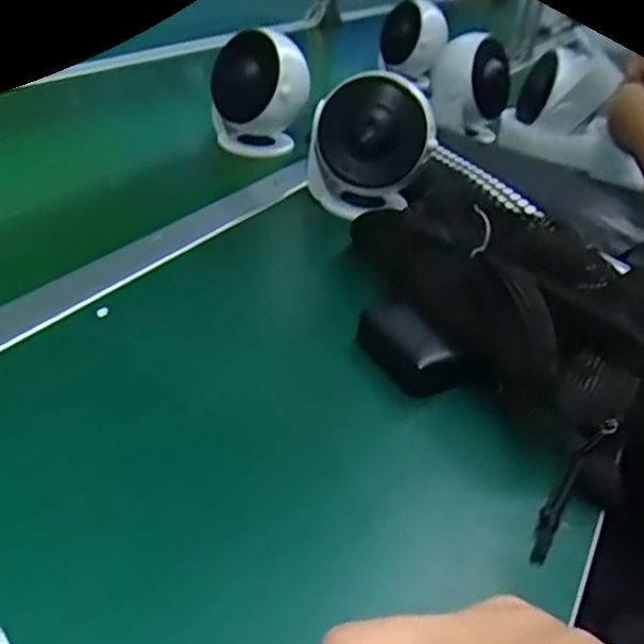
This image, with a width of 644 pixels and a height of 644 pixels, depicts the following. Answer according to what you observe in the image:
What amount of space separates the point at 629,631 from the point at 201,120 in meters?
0.640

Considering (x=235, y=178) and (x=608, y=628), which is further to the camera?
(x=235, y=178)

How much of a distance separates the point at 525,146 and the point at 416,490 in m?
0.698

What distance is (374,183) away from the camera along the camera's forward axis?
1.989ft

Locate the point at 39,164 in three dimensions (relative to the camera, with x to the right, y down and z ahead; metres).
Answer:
(-0.307, -0.172, 0.741)

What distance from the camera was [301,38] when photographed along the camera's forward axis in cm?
145.4

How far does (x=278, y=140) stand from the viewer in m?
0.781

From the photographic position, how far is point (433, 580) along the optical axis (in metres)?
0.418

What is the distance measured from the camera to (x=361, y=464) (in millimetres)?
444

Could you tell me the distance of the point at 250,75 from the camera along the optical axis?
71.5 cm

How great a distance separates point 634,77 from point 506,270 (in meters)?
0.476

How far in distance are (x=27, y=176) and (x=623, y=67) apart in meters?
0.665

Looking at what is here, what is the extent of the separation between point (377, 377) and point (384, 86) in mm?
295

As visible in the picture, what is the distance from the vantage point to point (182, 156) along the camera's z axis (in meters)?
0.781

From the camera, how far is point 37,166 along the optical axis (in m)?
0.740

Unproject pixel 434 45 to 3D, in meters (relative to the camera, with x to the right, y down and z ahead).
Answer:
(0.169, -0.418, 1.026)

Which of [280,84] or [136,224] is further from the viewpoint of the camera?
[136,224]

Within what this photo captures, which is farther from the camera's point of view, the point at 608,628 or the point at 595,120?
the point at 595,120

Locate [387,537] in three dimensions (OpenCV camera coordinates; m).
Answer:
(0.042, 0.138, 0.436)

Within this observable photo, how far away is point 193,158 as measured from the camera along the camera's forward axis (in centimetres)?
78.5

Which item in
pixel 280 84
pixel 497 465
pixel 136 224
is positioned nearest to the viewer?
pixel 497 465

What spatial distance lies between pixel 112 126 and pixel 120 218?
10.1 centimetres

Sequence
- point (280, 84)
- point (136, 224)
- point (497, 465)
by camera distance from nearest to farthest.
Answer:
point (497, 465)
point (280, 84)
point (136, 224)
